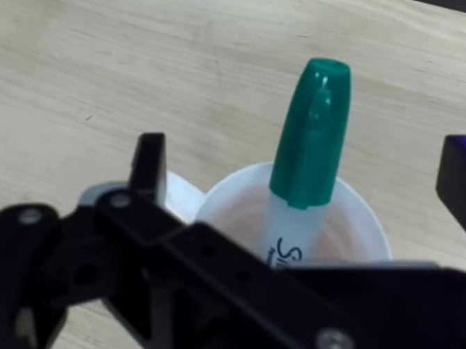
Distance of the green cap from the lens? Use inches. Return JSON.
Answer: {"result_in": 6.4}
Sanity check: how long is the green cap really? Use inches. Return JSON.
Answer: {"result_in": 2.0}
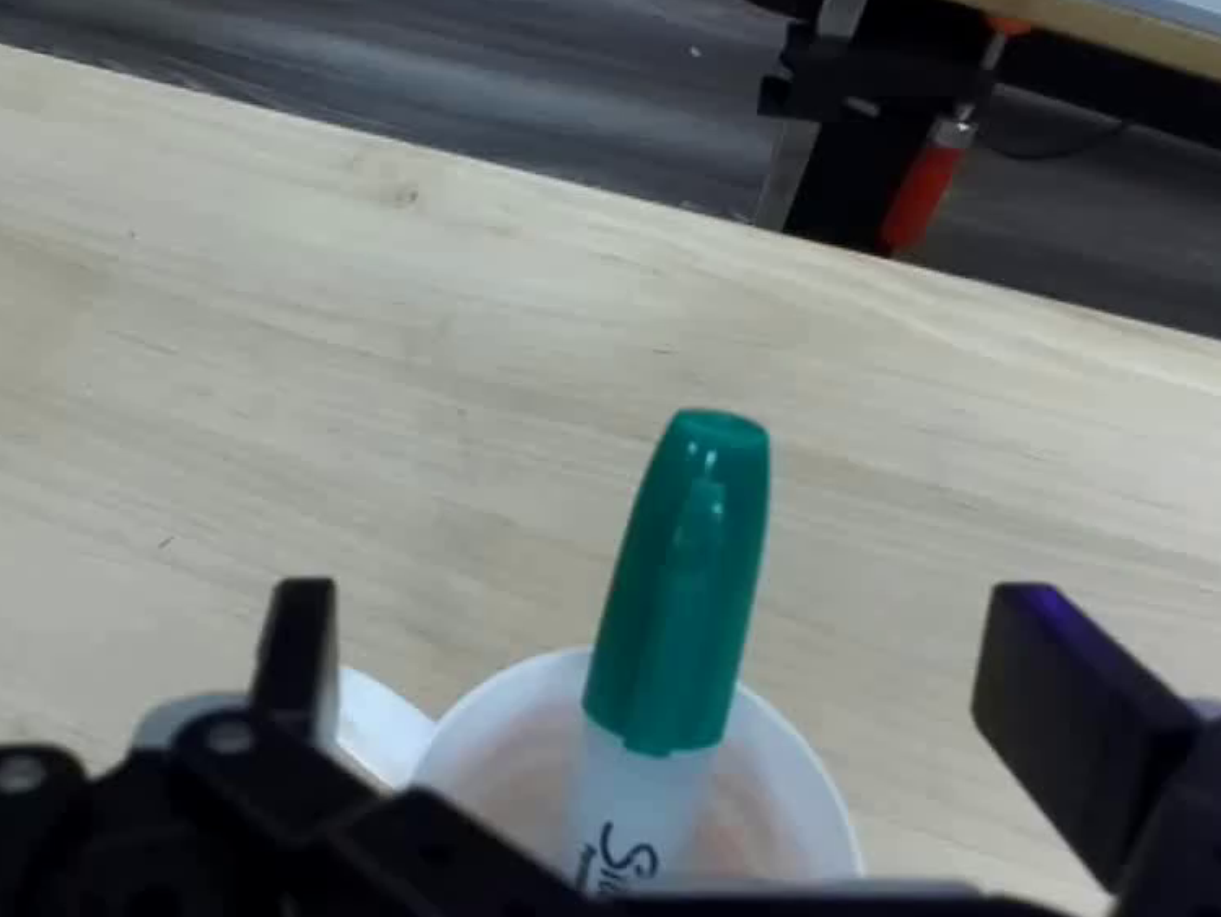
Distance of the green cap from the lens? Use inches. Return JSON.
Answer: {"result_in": 6.6}
